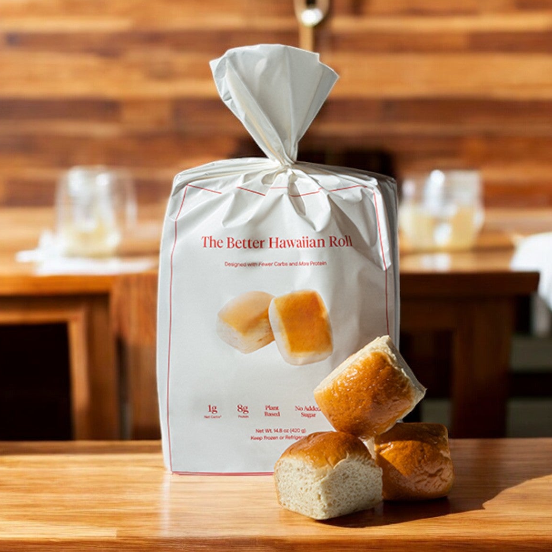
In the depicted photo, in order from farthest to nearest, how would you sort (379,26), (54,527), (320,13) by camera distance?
(379,26) → (320,13) → (54,527)

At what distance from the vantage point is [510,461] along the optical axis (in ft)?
2.58

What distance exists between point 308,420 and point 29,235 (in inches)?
47.8

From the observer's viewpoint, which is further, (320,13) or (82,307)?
(320,13)

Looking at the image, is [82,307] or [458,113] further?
[458,113]

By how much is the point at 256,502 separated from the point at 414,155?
2.00 metres

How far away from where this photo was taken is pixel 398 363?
0.68 m

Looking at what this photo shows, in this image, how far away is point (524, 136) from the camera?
8.40 feet

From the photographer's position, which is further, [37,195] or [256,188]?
[37,195]

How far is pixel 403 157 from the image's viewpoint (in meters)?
2.57

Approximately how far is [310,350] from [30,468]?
0.94ft

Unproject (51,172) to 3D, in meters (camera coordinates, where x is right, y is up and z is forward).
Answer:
(-0.68, 0.31, 2.58)

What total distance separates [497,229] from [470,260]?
460 mm

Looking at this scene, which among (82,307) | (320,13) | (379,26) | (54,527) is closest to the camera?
(54,527)

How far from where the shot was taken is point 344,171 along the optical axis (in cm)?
77

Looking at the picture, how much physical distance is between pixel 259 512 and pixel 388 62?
2.05m

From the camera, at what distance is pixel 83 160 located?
101 inches

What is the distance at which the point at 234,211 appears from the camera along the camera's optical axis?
2.39ft

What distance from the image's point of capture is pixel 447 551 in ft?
2.03

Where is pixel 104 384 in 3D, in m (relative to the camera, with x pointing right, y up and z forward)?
(-0.26, -0.17, 1.30)

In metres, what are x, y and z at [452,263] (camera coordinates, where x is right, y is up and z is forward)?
(0.28, 0.02, 1.35)

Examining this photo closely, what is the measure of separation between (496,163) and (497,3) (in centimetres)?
47

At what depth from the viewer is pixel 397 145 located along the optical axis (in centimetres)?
257
